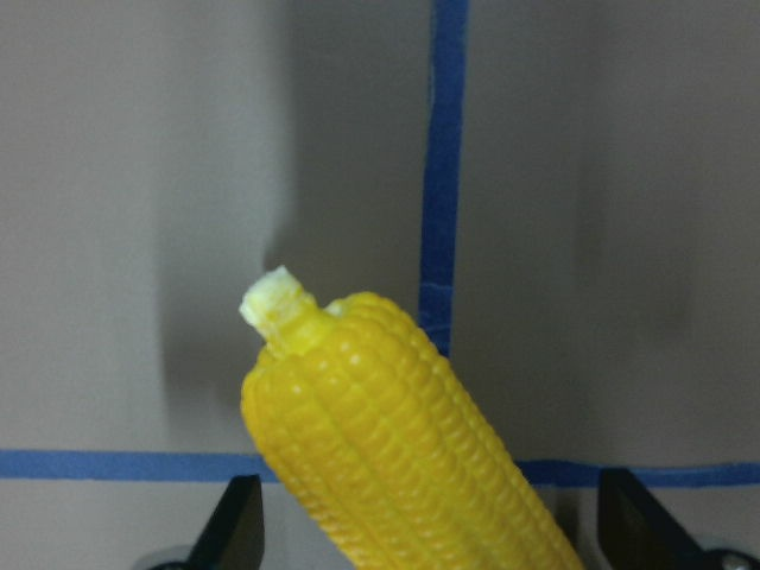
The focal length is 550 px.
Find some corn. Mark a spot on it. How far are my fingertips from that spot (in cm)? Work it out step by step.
Where the fingertips would meet: at (425, 484), depth: about 16.0 cm
Corn: at (360, 416), depth: about 11.9 cm
Forward = object depth - fingertip depth = 11.9 - 16.0 = -4.1 cm
Right of the fingertips: about -1.7 cm
Down from the fingertips: about -3.0 cm
Distance = sqrt(forward^2 + right^2 + down^2) = sqrt((-4.1)^2 + (-1.7)^2 + (-3.0)^2) = 5.4 cm
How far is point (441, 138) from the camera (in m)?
0.154
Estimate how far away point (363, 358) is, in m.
0.121
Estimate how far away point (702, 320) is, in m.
0.167
